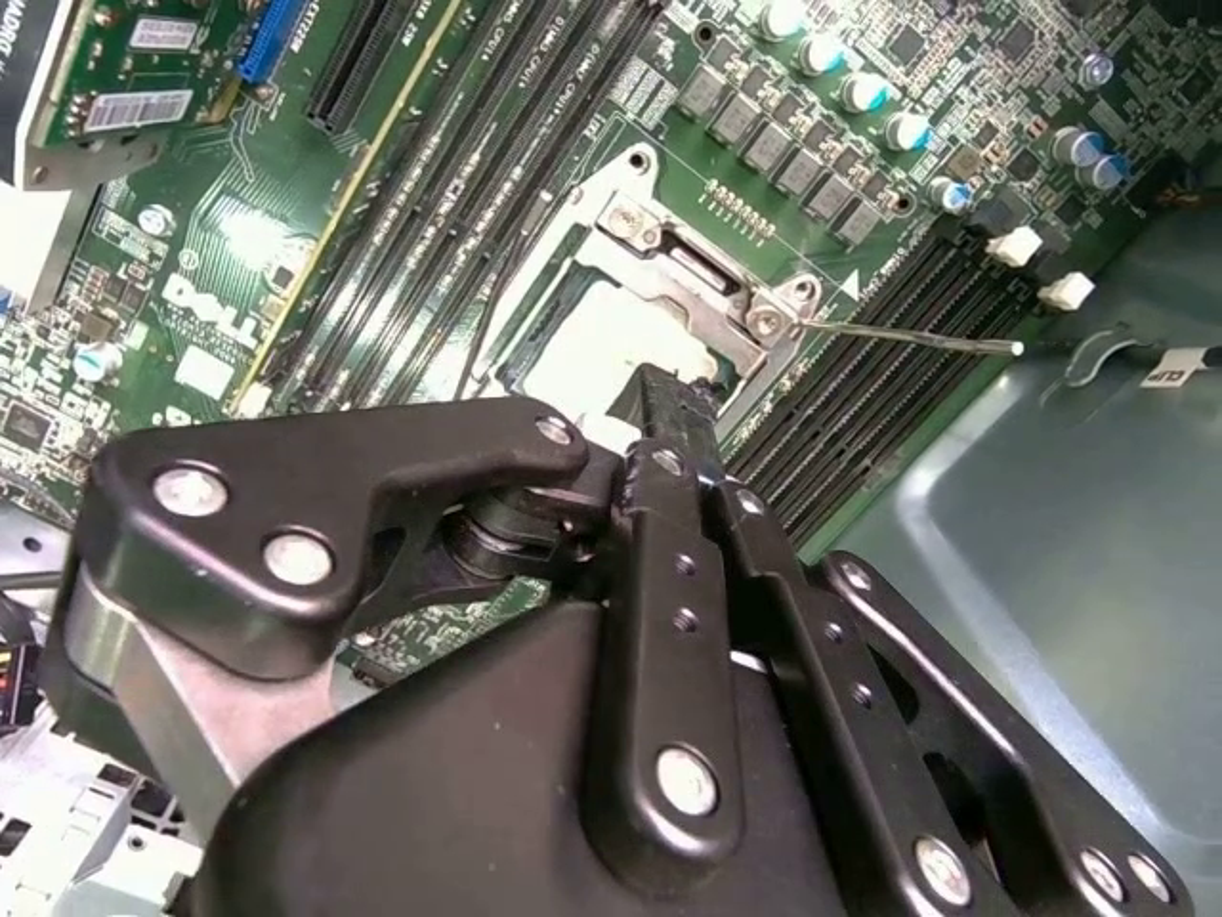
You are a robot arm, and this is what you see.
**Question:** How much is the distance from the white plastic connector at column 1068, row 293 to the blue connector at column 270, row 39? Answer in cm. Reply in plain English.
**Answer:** The distance separating the white plastic connector at column 1068, row 293 and the blue connector at column 270, row 39 is roughly 19.8 cm.

